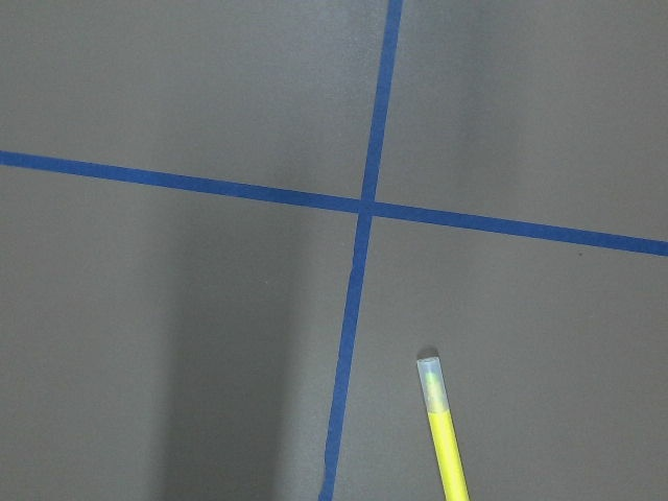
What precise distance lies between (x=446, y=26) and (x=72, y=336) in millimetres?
347

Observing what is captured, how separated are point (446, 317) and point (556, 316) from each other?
0.077 meters

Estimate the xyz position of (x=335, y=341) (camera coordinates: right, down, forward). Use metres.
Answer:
(0.001, 0.066, 0.342)

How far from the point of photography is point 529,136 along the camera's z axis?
0.339 m

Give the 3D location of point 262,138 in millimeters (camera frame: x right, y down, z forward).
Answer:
(-51, -79, 344)

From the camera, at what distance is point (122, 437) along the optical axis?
34.5cm

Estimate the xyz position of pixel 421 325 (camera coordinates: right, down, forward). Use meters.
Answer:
(0.061, 0.054, 0.340)

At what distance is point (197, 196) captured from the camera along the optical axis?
34.5 centimetres

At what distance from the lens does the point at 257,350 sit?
343mm

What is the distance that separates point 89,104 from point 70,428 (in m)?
0.234

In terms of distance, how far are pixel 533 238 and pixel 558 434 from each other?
0.139 metres

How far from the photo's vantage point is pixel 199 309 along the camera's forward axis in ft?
1.131

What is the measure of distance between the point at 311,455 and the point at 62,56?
339 mm

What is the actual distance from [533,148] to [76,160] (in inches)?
12.87

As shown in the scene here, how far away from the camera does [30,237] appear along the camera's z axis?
348mm

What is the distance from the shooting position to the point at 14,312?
0.348m

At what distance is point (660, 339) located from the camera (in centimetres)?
33.5

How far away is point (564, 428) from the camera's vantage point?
337mm
